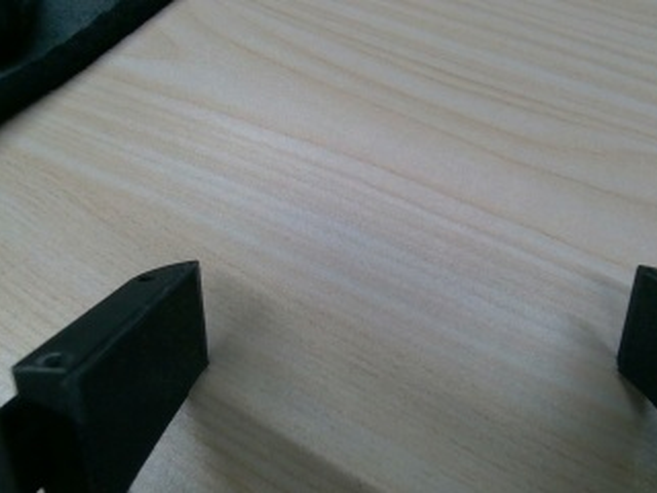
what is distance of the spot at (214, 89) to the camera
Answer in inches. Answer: Around 5.5in.
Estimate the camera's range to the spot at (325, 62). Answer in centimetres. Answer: Close to 14.3cm.
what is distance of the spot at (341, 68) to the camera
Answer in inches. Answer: Roughly 5.5in from the viewpoint.
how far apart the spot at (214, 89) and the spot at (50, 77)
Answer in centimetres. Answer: ~5.2cm
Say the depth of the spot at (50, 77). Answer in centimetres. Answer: Roughly 14.5cm from the viewpoint.
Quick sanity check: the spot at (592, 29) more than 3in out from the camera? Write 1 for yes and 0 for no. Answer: 1
